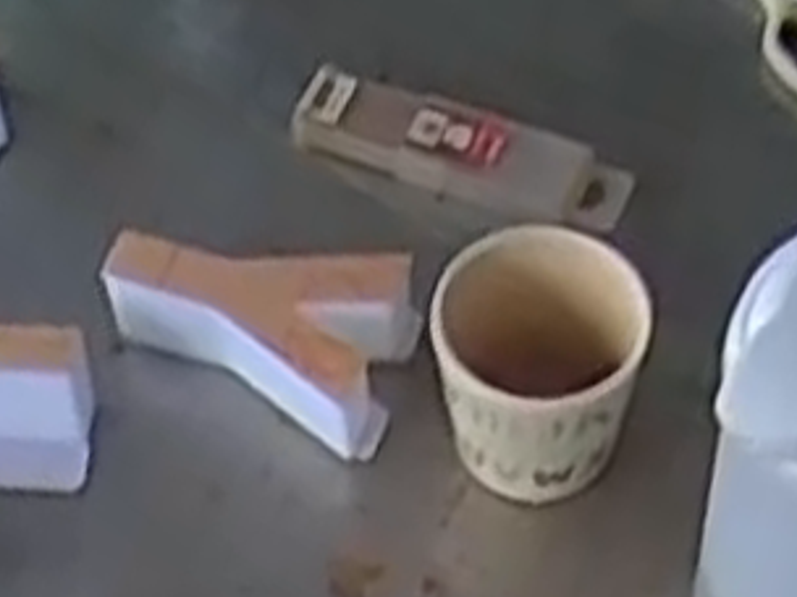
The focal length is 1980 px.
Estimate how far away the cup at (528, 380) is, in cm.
71.9
